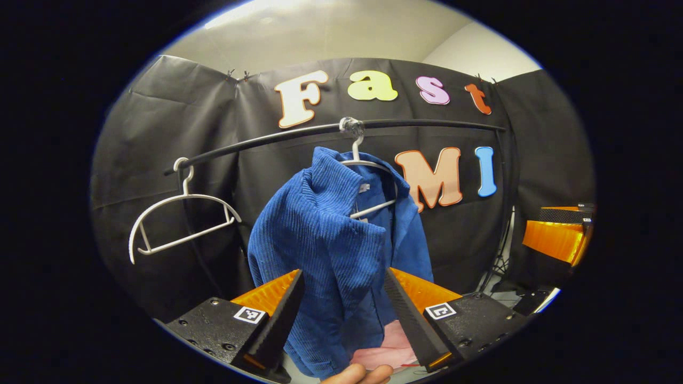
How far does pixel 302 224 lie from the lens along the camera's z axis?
162 mm

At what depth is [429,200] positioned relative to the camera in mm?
640

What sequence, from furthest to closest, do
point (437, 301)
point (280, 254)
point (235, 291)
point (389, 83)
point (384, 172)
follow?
point (389, 83), point (235, 291), point (384, 172), point (280, 254), point (437, 301)

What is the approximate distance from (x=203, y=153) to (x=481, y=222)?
51.41 inches

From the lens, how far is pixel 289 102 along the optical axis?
2.173ft

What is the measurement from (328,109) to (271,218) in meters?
0.68

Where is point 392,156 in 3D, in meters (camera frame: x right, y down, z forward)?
(0.205, -0.179, 0.644)

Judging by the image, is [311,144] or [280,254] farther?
[311,144]

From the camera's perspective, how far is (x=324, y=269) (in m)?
0.16

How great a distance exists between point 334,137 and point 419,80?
59.4 cm

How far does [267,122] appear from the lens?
0.67m

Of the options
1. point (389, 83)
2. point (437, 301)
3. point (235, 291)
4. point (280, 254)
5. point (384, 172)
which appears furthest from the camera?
point (389, 83)

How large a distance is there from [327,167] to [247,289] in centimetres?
79.6

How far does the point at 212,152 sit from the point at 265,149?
1.545 feet

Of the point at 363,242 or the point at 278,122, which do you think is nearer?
the point at 363,242

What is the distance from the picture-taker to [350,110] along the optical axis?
2.132 ft

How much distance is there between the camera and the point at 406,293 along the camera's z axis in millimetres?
90

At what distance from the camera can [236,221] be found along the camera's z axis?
2.141 feet

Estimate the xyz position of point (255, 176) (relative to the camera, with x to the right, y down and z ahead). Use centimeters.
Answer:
(-37.3, -9.4, 67.0)

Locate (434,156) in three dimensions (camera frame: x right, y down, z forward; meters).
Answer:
(0.394, -0.192, 0.632)

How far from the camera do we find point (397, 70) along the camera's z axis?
62.5 centimetres

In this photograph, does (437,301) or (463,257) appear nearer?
(437,301)

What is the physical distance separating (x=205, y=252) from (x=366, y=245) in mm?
636
